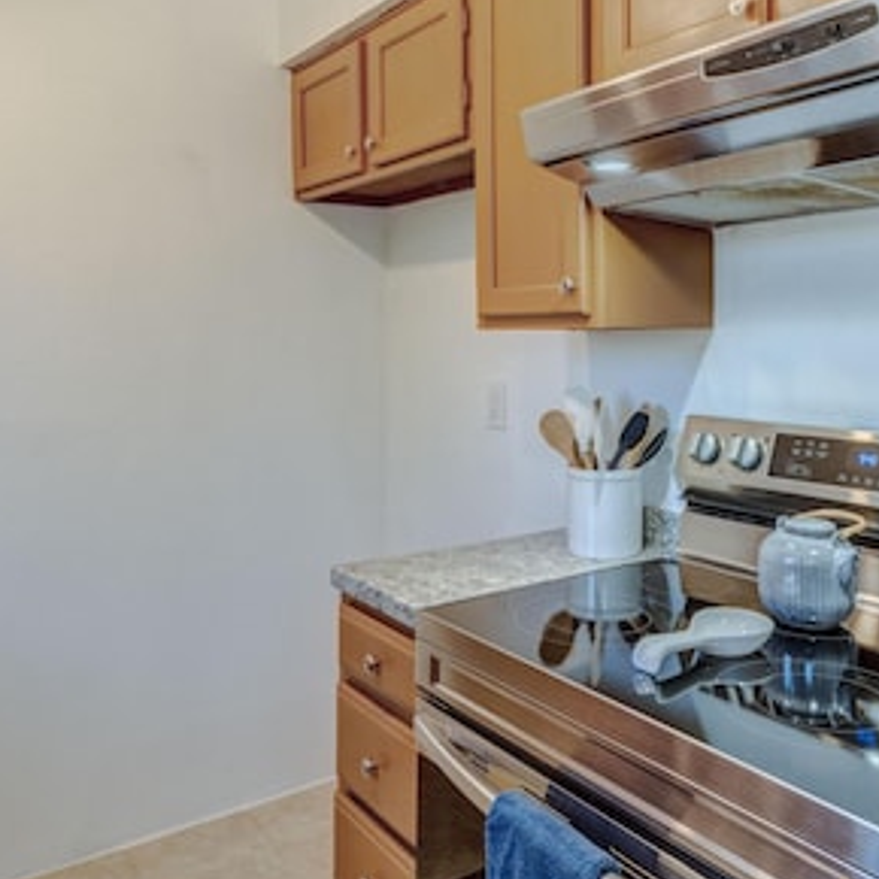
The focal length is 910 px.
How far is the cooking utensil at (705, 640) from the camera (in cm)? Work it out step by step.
Opposite edges: (631, 658), (773, 622)
Real span: about 19.2 cm
Apparent span = sqrt((773 - 631)^2 + (658 - 622)^2) = 146 px
Depth = focal length * real span / apparent span = 910 * 19.2 / 146 = 119.7 cm
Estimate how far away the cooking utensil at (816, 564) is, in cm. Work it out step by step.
Opposite edges: (811, 510), (811, 634)
Real span: about 16.9 cm
Apparent span = 634 - 510 = 124 px
Depth = focal length * real span / apparent span = 910 * 16.9 / 124 = 124.0 cm
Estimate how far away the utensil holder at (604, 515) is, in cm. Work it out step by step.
Opposite edges: (604, 470), (604, 561)
Real span: about 17.6 cm
Apparent span = 561 - 470 = 91 px
Depth = focal length * real span / apparent span = 910 * 17.6 / 91 = 176.0 cm
